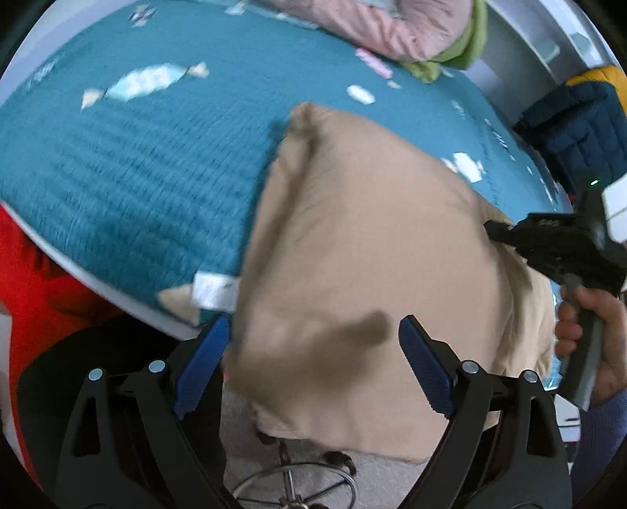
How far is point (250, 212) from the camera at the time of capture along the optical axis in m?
0.182

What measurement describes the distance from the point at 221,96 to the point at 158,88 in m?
0.079

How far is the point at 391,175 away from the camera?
0.504 ft

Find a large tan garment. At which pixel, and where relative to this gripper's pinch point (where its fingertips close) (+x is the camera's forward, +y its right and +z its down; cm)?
(372, 243), offset (0.8, 3.5, -4.1)

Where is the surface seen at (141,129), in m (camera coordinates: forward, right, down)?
(0.160, -0.160, -0.115)

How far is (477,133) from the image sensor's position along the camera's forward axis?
46.5cm

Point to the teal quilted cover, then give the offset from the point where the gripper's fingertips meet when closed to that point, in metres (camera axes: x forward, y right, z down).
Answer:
(138, 164), offset (0.021, -0.146, -0.109)

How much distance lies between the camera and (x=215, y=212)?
170 mm

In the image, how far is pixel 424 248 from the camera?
15.4cm

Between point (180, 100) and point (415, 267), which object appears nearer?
point (415, 267)

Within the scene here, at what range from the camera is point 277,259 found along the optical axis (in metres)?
0.129

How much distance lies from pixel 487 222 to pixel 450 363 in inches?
7.61

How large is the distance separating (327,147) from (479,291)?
16.9 centimetres

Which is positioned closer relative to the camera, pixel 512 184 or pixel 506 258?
pixel 506 258

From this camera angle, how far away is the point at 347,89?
0.964ft

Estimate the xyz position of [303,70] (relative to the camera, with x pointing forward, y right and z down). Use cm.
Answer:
(27.3, -1.4, -26.1)

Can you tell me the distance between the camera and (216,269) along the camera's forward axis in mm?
161

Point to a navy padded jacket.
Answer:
(580, 121)

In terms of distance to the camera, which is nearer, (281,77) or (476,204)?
(476,204)

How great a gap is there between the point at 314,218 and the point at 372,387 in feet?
0.332
